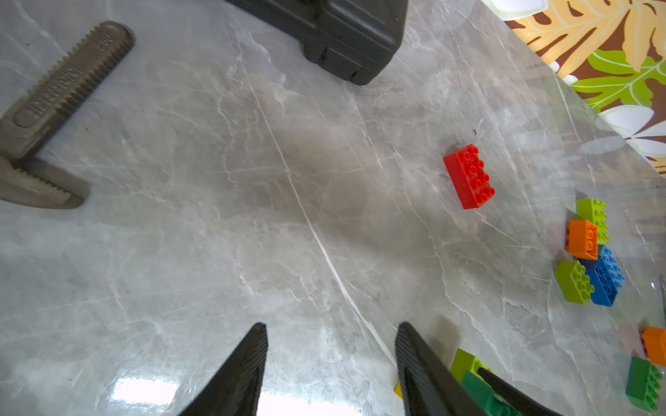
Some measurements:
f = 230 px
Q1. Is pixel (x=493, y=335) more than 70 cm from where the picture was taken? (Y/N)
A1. N.

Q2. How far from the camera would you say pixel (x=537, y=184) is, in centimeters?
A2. Pixel (x=537, y=184) lies at roughly 34.4 cm from the camera.

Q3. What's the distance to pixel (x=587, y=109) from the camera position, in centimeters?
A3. The camera is separated from pixel (x=587, y=109) by 43.4 cm.

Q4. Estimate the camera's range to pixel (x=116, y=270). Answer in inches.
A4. Looking through the camera, pixel (x=116, y=270) is about 6.0 in away.

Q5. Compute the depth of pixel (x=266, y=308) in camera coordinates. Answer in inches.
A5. Measured from the camera, pixel (x=266, y=308) is 7.2 in away.

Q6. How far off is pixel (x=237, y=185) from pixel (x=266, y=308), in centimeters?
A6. Pixel (x=266, y=308) and pixel (x=237, y=185) are 9.4 cm apart.

